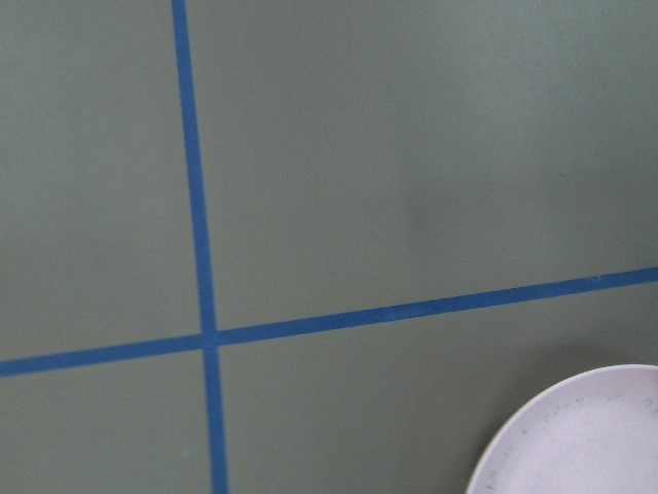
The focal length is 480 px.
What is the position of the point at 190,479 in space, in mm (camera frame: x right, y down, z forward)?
(-76, 126, 262)

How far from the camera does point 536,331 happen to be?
29.9 cm

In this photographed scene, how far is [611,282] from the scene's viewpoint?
0.312m

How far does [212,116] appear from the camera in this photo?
297 mm

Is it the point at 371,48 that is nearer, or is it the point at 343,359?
the point at 343,359

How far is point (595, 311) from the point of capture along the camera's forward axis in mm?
307

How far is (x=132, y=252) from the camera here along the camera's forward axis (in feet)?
0.910

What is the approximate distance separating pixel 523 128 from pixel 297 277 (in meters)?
0.182

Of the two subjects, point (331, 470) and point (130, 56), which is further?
point (130, 56)

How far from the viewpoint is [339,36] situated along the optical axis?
31.6cm

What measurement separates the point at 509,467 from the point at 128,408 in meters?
0.222

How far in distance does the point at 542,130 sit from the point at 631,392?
17.6 centimetres

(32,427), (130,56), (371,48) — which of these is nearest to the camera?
(32,427)

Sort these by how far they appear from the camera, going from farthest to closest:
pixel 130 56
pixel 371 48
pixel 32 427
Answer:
pixel 371 48
pixel 130 56
pixel 32 427

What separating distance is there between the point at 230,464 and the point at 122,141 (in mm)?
198

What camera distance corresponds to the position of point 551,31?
1.103 feet

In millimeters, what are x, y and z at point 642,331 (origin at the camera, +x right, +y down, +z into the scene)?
(202, 53, 308)

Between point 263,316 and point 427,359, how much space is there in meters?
0.102

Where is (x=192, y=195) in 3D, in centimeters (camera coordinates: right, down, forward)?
(-8.2, -3.3, 28.8)

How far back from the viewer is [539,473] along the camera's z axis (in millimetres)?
284

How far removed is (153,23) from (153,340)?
0.197 metres

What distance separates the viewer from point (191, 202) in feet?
0.941

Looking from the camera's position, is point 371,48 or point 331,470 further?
point 371,48
